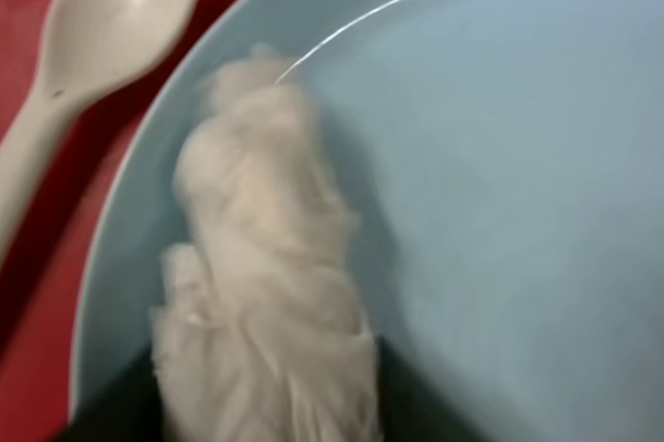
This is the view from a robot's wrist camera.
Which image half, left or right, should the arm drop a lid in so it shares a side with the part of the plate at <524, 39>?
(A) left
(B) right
B
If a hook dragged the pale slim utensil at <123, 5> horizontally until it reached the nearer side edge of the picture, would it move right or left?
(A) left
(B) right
A
